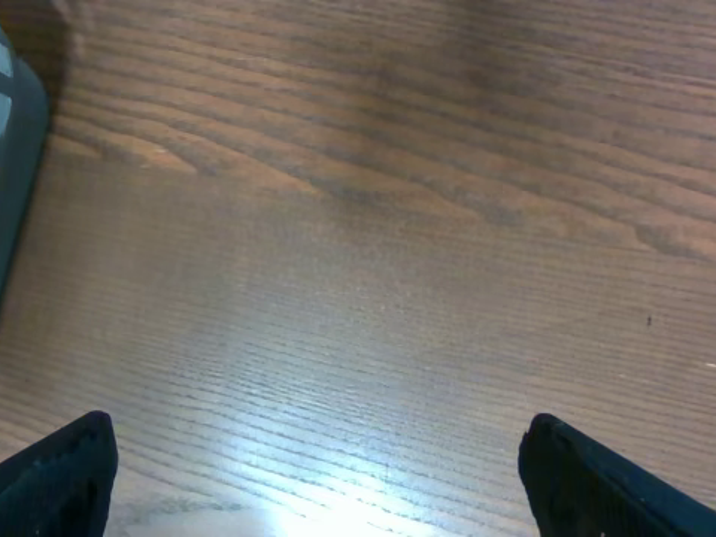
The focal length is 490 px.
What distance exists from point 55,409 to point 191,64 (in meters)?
0.222

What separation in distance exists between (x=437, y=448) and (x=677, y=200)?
0.184 meters

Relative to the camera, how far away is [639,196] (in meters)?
0.269

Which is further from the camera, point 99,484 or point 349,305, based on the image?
point 349,305

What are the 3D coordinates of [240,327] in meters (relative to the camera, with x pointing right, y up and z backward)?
(-0.068, -0.034, -0.274)

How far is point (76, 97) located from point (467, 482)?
1.044 ft

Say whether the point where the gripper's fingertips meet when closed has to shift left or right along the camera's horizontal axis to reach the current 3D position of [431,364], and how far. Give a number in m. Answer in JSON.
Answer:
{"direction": "right", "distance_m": 0.049}

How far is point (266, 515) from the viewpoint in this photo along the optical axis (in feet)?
0.899

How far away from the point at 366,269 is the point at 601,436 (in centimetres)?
15.5

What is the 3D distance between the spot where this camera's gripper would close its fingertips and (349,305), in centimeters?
17.9

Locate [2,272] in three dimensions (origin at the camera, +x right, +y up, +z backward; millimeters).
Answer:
(-208, -2, -263)

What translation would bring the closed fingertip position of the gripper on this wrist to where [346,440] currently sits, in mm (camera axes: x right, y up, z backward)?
(3, -63, -178)

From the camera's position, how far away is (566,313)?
0.270 metres

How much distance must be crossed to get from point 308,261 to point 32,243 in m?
0.170

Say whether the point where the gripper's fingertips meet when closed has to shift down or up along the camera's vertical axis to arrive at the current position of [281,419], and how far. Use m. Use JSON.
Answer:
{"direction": "down", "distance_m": 0.053}

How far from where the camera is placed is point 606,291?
270mm

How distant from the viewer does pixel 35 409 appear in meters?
0.277

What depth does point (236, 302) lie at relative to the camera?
0.900 ft

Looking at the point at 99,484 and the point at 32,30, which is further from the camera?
the point at 32,30

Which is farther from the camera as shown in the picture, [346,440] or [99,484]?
[346,440]

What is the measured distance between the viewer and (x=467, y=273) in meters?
0.271

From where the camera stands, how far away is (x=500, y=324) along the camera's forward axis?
0.271m

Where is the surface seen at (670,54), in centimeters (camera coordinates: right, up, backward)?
(16.4, 11.3, -26.9)

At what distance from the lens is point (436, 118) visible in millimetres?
272

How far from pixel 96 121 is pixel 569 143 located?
10.63 inches
